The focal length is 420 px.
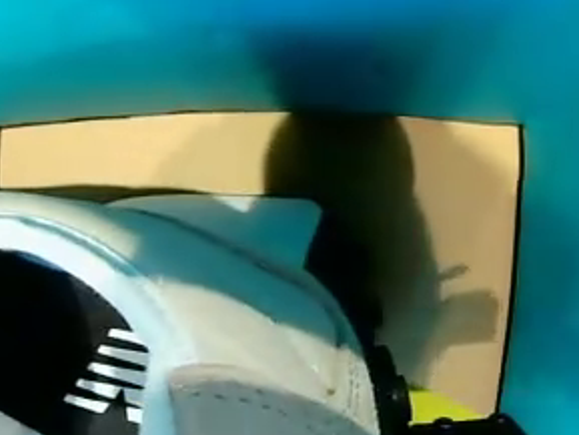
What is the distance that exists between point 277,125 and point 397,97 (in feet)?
0.145

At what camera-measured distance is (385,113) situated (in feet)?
0.453

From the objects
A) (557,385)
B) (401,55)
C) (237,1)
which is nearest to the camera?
(237,1)

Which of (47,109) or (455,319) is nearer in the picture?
(47,109)

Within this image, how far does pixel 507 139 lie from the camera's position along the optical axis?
14.3 cm

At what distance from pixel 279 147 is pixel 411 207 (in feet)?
0.168

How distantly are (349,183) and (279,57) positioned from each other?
64 mm

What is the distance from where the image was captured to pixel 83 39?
7.4 centimetres

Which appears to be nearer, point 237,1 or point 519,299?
point 237,1

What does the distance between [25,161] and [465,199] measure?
172 millimetres

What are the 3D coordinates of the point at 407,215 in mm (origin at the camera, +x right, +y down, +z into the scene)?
(42, -1, 145)

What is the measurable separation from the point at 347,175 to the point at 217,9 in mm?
88

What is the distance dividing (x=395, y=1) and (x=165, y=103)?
90 millimetres

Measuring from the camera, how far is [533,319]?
5.16 inches

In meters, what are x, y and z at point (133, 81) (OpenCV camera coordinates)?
(-0.043, -0.037, 0.105)

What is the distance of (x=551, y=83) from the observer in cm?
8.9

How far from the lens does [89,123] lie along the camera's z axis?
0.474 ft

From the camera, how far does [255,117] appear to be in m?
0.143

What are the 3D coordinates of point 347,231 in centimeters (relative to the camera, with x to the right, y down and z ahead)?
(2.0, 0.5, 14.5)

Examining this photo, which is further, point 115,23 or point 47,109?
point 47,109

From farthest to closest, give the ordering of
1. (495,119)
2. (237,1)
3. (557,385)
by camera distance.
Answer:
(495,119)
(557,385)
(237,1)

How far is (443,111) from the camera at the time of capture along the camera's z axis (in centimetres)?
13.1

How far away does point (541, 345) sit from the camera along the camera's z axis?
0.124 metres
